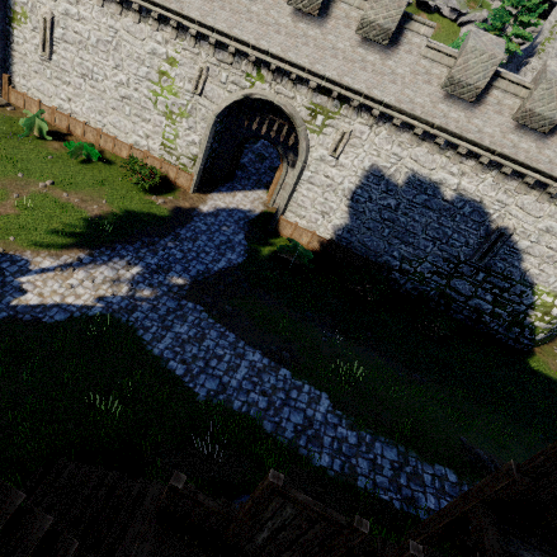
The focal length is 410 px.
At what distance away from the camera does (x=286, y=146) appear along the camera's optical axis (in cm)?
2204

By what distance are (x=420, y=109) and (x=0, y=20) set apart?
847 inches

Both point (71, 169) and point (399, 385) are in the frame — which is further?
point (71, 169)

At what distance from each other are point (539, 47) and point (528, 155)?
81.9ft

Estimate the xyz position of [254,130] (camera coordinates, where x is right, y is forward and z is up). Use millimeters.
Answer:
(-1277, 19985, 7637)

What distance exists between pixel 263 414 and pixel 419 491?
4588mm

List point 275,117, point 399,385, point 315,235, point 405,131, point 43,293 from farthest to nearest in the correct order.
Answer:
point 315,235
point 275,117
point 405,131
point 399,385
point 43,293

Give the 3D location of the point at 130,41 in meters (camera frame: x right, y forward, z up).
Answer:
(-7.32, 18.31, 11.70)

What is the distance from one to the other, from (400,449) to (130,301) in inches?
403

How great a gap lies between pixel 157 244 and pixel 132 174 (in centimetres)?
584

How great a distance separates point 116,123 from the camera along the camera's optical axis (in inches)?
826

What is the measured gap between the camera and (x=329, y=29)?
15788 millimetres

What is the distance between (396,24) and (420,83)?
2.53 meters

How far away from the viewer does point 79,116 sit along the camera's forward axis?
2126cm

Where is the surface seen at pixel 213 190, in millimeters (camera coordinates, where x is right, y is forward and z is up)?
(-3846, 23083, 5195)

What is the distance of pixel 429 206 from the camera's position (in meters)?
19.5

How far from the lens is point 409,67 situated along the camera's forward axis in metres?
16.0

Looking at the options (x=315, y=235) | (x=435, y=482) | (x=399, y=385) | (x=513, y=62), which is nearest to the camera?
(x=435, y=482)

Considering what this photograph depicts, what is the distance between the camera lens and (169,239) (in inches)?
726

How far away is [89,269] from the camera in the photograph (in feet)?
50.3

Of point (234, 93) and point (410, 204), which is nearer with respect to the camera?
point (234, 93)

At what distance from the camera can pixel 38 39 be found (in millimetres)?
19312
